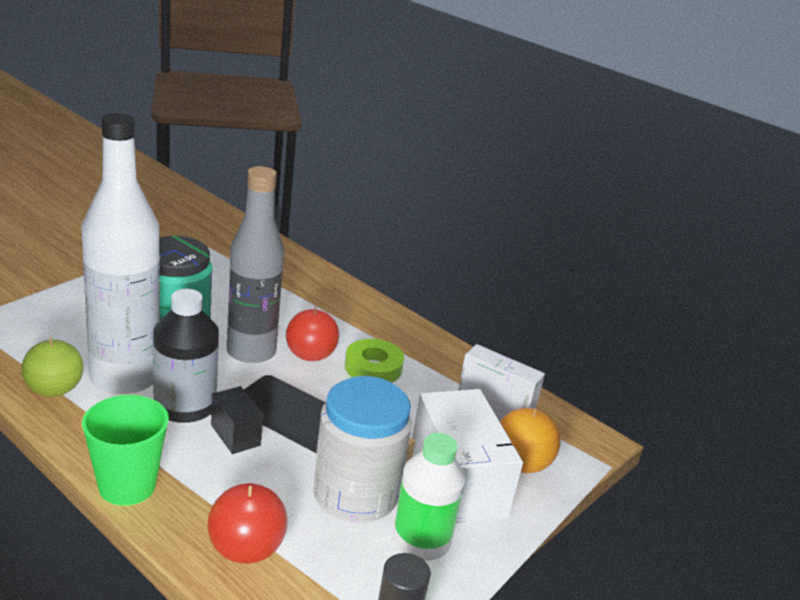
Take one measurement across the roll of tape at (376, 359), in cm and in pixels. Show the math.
True size ≈ 7.0 cm
Endpoints: (345, 355), (403, 363)
Size in pixels = √((403 − 345)² + (363 − 355)²) = 59 px
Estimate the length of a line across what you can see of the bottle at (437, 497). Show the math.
True size ≈ 5.6 cm
Endpoints: (400, 490), (460, 502)
Size in pixels = √((460 − 400)² + (502 − 490)²) = 61 px
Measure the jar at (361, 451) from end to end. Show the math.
True size ≈ 13.8 cm
Endpoints: (353, 522), (371, 377)
Size in pixels = √((371 − 353)² + (522 − 377)²) = 146 px
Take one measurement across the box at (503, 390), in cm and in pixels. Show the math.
True size ≈ 8.9 cm
Endpoints: (462, 372), (536, 404)
Size in pixels = √((536 − 462)² + (404 − 372)²) = 81 px
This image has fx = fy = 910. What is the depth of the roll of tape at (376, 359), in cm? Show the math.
Depth = focal length × true size ÷ size in pixels = 910 × 7.0 ÷ 59 = 108.0 cm
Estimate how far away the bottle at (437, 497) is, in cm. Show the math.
Depth = focal length × true size ÷ size in pixels = 910 × 5.6 ÷ 61 = 83.5 cm
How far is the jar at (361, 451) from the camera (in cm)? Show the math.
Depth = focal length × true size ÷ size in pixels = 910 × 13.8 ÷ 146 = 86.0 cm
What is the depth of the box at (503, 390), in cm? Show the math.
Depth = focal length × true size ÷ size in pixels = 910 × 8.9 ÷ 81 = 100.0 cm
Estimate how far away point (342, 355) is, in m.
1.109
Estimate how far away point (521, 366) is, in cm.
99.8
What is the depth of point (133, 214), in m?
0.898
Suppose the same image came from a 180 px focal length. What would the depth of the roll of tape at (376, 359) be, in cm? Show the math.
Depth = focal length × true size ÷ size in pixels = 180 × 7.0 ÷ 59 = 21.4 cm
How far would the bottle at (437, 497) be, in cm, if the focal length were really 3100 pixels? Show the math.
Depth = focal length × true size ÷ size in pixels = 3100 × 5.6 ÷ 61 = 284.6 cm
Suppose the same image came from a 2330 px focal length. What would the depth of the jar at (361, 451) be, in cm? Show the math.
Depth = focal length × true size ÷ size in pixels = 2330 × 13.8 ÷ 146 = 220.2 cm
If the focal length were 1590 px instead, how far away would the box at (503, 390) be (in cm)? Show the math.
Depth = focal length × true size ÷ size in pixels = 1590 × 8.9 ÷ 81 = 174.7 cm
